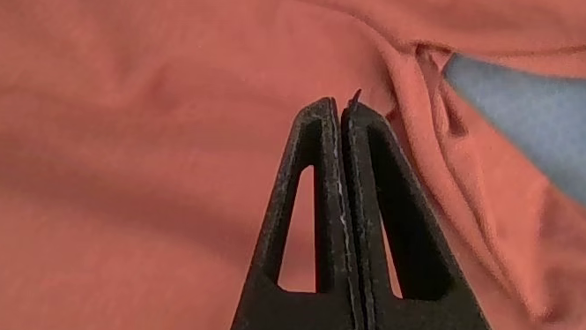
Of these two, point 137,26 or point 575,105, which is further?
point 575,105

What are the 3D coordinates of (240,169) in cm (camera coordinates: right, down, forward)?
(-2.2, 0.2, 23.8)

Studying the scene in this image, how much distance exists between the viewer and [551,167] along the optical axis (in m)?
0.319

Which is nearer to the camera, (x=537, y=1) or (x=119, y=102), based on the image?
(x=119, y=102)

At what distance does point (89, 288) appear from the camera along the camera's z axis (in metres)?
0.217

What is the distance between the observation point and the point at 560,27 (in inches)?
11.60

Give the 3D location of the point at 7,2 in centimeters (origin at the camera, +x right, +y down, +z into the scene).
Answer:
(-9.3, -5.3, 18.2)

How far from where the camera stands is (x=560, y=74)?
0.305m

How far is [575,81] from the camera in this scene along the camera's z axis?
1.041 feet

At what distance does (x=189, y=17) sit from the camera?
204 mm

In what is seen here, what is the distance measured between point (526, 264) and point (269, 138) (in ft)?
0.472

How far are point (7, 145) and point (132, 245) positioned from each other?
0.059 meters

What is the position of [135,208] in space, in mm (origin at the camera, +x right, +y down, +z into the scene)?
(-61, 17, 220)

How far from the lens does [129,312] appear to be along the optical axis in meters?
0.225

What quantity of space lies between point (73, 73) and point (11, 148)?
34 mm

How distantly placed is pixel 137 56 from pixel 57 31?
0.027 metres

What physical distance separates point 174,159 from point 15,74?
0.064 m

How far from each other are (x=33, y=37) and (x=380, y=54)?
13.4 cm

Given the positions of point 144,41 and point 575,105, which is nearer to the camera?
point 144,41

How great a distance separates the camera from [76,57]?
194 millimetres

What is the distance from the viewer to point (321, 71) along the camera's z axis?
23.3cm
